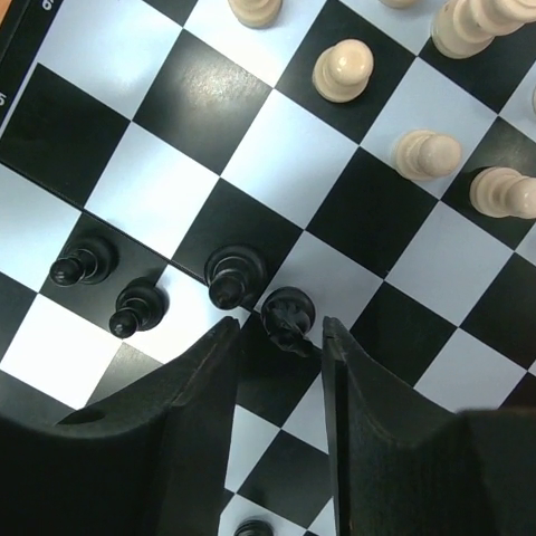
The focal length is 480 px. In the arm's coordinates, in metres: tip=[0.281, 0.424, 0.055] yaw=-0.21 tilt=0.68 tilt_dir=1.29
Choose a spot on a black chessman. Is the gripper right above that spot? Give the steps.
Black chessman: pixel (141, 300)
Where the gripper would land: (280, 327)
Gap right in the picture ≈ -0.044 m
Gap up in the picture ≈ 0.008 m
Picture right, in the arm's axes = (cos(yaw), sin(yaw)) = (cos(-0.21), sin(-0.21)) = (0.978, -0.208)
Picture up, in the arm's axes = (-sin(yaw), cos(yaw)) = (0.208, 0.978)
Move = gap right × picture right + gap up × picture up = -0.044 × (0.978, -0.208) + 0.008 × (0.208, 0.978) = (-0.041, 0.017) m
New position = tip + move = (0.281, 0.424) + (-0.041, 0.017) = (0.240, 0.441) m
Distance to move = √((-0.041)² + 0.017²) = 0.044 m
Lined up (within 0.02 m)? 0.044 ≥ 0.02, so no
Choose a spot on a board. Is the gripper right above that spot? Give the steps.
Board: pixel (151, 134)
Where the gripper would land: (280, 327)
Gap right in the picture ≈ -0.040 m
Gap up in the picture ≈ 0.059 m
Picture right, in the arm's axes = (cos(yaw), sin(yaw)) = (cos(-0.21), sin(-0.21)) = (0.978, -0.208)
Picture up, in the arm's axes = (-sin(yaw), cos(yaw)) = (0.208, 0.978)
Move = gap right × picture right + gap up × picture up = -0.040 × (0.978, -0.208) + 0.059 × (0.208, 0.978) = (-0.027, 0.066) m
New position = tip + move = (0.281, 0.424) + (-0.027, 0.066) = (0.254, 0.490) m
Distance to move = √((-0.027)² + 0.066²) = 0.071 m
Lined up (within 0.02 m)? 0.071 ≥ 0.02, so no
